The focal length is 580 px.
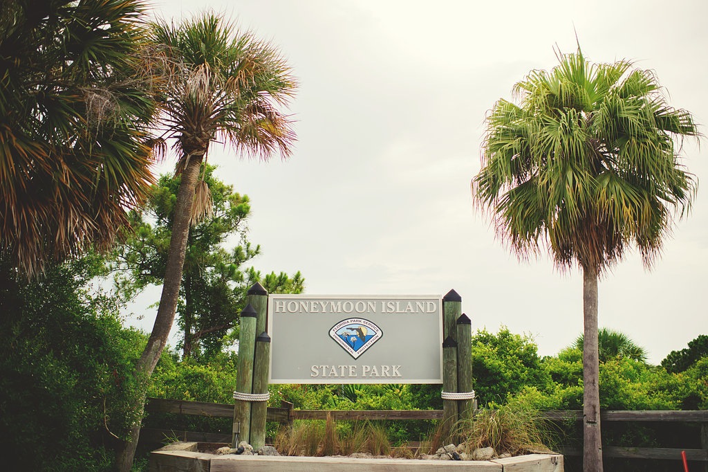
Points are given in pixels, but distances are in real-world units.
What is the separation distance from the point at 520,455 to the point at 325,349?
2.79 metres

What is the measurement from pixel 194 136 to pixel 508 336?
23.7 ft

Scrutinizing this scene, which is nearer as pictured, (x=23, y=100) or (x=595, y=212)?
(x=23, y=100)

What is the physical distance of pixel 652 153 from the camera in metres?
9.55

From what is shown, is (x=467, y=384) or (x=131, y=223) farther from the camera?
(x=131, y=223)

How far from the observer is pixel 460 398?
24.5 feet

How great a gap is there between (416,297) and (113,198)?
4564mm

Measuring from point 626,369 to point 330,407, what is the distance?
6.71 meters

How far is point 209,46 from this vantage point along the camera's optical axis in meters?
9.98

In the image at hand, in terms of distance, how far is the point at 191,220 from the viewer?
11.4 metres

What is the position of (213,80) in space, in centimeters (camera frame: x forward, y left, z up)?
(970, 236, 261)

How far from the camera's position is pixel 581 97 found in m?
10.2

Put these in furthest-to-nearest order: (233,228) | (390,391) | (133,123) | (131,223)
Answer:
(233,228) → (131,223) → (390,391) → (133,123)

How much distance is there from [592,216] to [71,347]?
8.12 metres

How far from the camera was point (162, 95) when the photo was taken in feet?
31.2

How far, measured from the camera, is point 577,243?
977cm

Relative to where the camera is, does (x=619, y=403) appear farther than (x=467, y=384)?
Yes

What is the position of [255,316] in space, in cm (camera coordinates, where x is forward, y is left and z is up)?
(767, 131, -107)

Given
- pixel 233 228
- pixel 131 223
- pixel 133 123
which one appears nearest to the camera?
pixel 133 123

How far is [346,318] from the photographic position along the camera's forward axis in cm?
788

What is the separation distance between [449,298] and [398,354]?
1.02 meters

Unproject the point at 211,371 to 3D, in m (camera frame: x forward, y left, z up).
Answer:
(11.27, 2.79, -2.65)

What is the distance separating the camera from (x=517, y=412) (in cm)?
777
